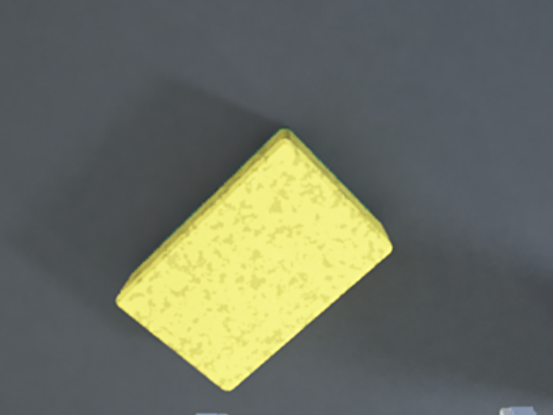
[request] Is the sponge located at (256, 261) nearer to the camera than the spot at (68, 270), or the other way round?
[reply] The sponge located at (256, 261)
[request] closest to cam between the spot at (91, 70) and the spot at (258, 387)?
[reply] The spot at (91, 70)
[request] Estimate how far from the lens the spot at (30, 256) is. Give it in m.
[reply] Around 0.281 m
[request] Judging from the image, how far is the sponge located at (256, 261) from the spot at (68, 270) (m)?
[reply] Around 0.103 m
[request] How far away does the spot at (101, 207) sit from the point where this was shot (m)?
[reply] Around 0.272 m
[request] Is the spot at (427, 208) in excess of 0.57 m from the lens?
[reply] Nope
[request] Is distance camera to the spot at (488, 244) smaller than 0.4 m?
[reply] Yep
